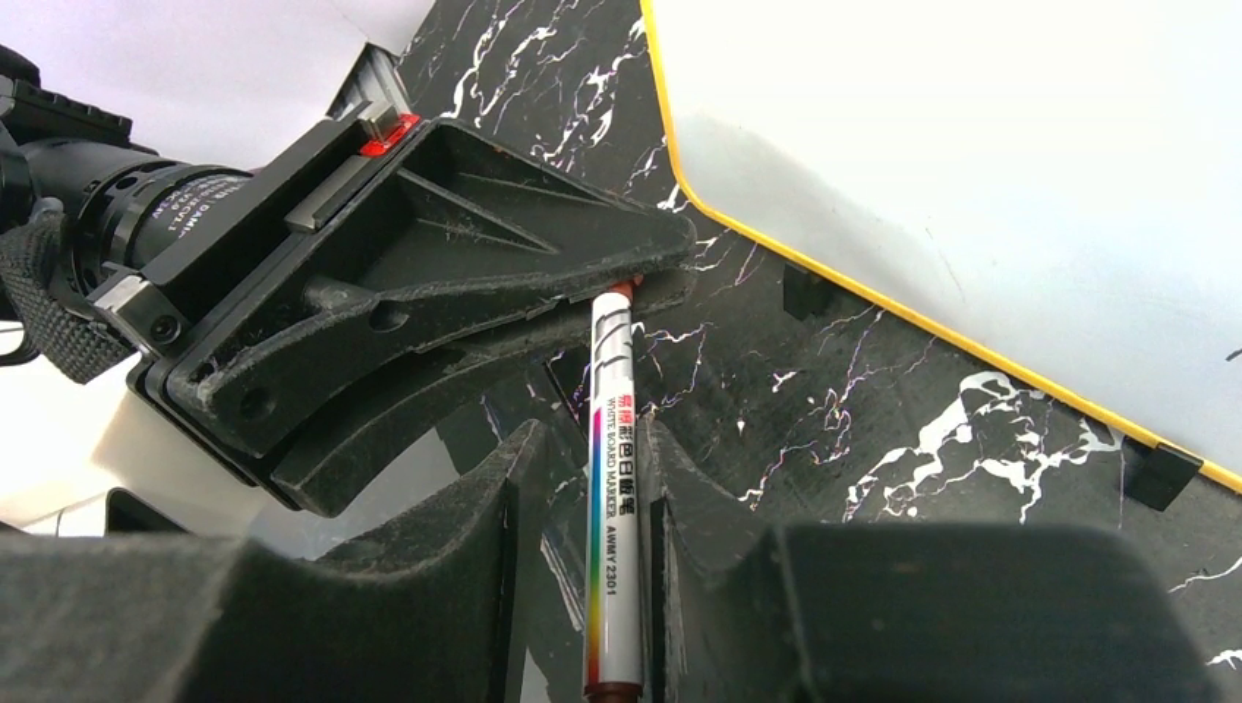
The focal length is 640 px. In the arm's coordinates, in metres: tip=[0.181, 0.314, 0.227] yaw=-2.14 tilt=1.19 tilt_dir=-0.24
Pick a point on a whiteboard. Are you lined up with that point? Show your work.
Whiteboard: pixel (976, 150)
Where the gripper would land if lowered straight down: (872, 456)
Offset right in the picture ≈ 0.073 m
Offset up in the picture ≈ 0.093 m
Picture right, in the arm's axes = (cos(yaw), sin(yaw)) = (cos(-2.14), sin(-2.14)) = (-0.539, -0.842)
Picture up, in the arm's axes = (-sin(yaw), cos(yaw)) = (0.842, -0.539)
Move = offset right × picture right + offset up × picture up = 0.073 × (-0.539, -0.842) + 0.093 × (0.842, -0.539) = (0.039, -0.112) m
Goal = tip + move = (0.181, 0.314) + (0.039, -0.112) = (0.220, 0.202) m
Distance to move = √(0.039² + (-0.112)²) = 0.119 m
Lined up (within 0.02 m)? 0.119 ≥ 0.02, so no
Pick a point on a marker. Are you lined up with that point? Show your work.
Marker: pixel (614, 557)
Where the gripper would land if lowered straight down: (872, 456)
Offset right in the picture ≈ 0.025 m (measured parallel to the ground, though from here the point appears left of the landing spot)
Offset up in the picture ≈ -0.024 m
Picture right, in the arm's axes = (cos(yaw), sin(yaw)) = (cos(-2.14), sin(-2.14)) = (-0.539, -0.842)
Picture up, in the arm's axes = (-sin(yaw), cos(yaw)) = (0.842, -0.539)
Move = offset right × picture right + offset up × picture up = 0.025 × (-0.539, -0.842) + (-0.024) × (0.842, -0.539) = (-0.034, -0.008) m
Goal = tip + move = (0.181, 0.314) + (-0.034, -0.008) = (0.147, 0.306) m
Distance to move = √((-0.034)² + (-0.008)²) = 0.035 m
Lined up (within 0.02 m)? 0.035 ≥ 0.02, so no
